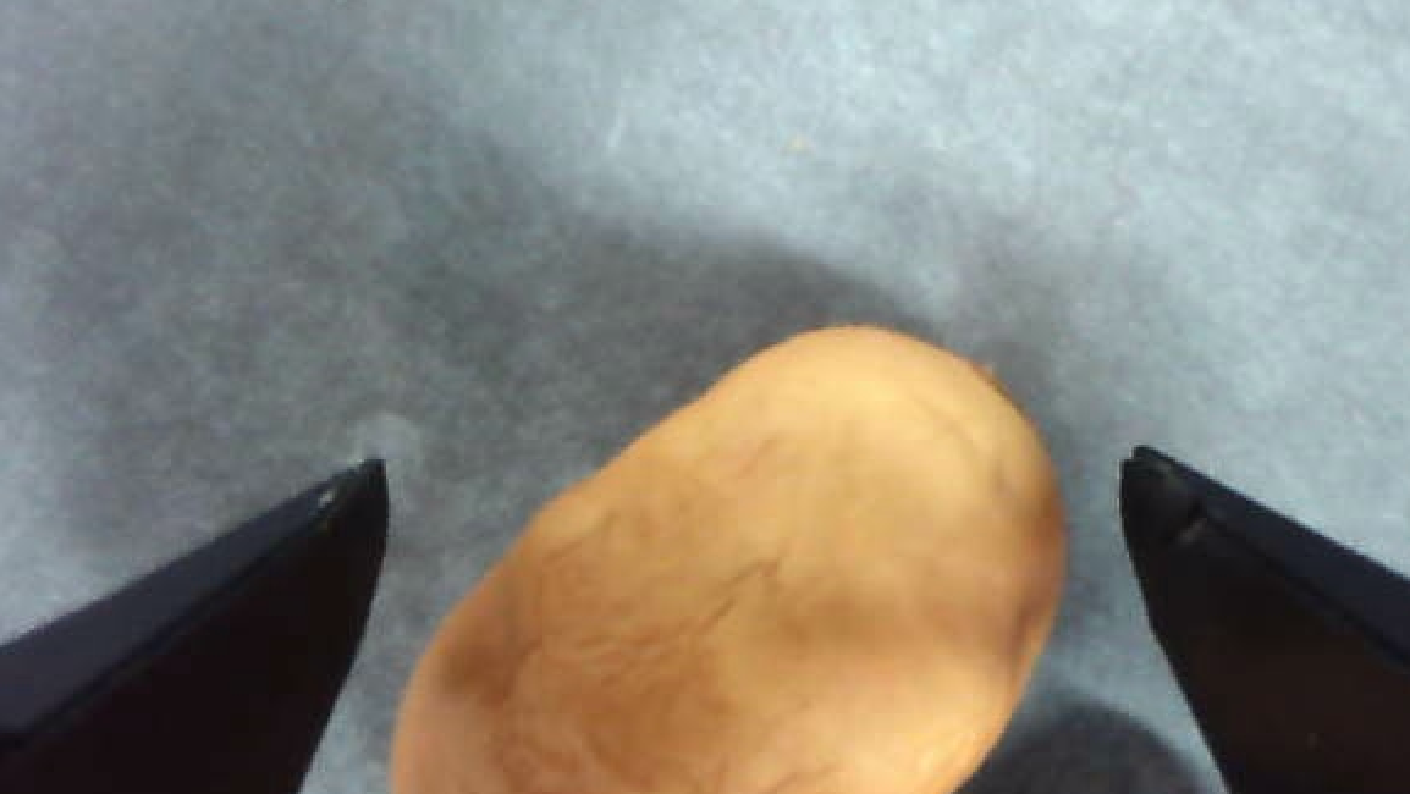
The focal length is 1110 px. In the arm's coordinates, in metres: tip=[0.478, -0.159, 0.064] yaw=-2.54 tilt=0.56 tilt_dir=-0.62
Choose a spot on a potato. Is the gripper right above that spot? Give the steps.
Potato: pixel (751, 619)
Where the gripper would land: (755, 490)
Error right in the image ≈ 0.004 m
Error up in the image ≈ -0.012 m
Image right, in the arm's axes = (cos(yaw), sin(yaw)) = (cos(-2.54), sin(-2.54)) = (-0.824, -0.566)
Image up, in the arm's axes = (-sin(yaw), cos(yaw)) = (0.566, -0.824)
Move = error right · image right + error up · image up = 0.004 · (-0.824, -0.566) + (-0.012) · (0.566, -0.824) = (-0.010, 0.008) m
New position = tip + move = (0.478, -0.159) + (-0.010, 0.008) = (0.468, -0.151) m
Length of the move = √((-0.010)² + 0.008²) = 0.013 m
Lined up (within 0.02 m)? 0.013 < 0.02, so yes
